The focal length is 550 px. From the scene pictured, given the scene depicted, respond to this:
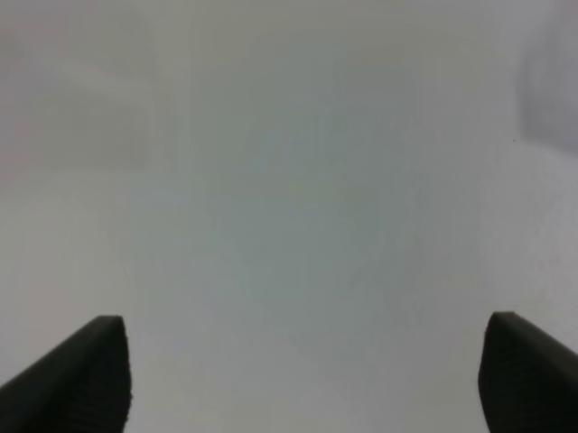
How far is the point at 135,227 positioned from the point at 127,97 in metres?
0.052

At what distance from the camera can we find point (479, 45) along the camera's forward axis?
225 millimetres

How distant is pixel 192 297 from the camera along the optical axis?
0.232 meters

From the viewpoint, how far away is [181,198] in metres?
0.224

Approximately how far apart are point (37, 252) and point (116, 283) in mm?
33

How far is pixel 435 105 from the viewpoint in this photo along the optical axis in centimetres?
22.8

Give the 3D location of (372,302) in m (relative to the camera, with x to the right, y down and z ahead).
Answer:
(0.037, 0.039, 0.239)

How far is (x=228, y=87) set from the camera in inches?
8.63

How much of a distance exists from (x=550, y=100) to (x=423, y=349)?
119mm

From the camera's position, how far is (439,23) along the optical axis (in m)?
0.223

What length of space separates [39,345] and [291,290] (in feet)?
0.352

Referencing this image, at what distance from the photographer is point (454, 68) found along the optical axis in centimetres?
22.6

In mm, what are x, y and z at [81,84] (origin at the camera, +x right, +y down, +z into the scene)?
(-79, -50, 213)

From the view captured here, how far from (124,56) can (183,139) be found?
38 mm

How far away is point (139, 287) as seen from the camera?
0.229 m

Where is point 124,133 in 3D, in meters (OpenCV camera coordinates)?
(-0.065, -0.031, 0.218)

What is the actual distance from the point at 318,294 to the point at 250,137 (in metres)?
0.073

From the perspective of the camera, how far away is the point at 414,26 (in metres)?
0.223
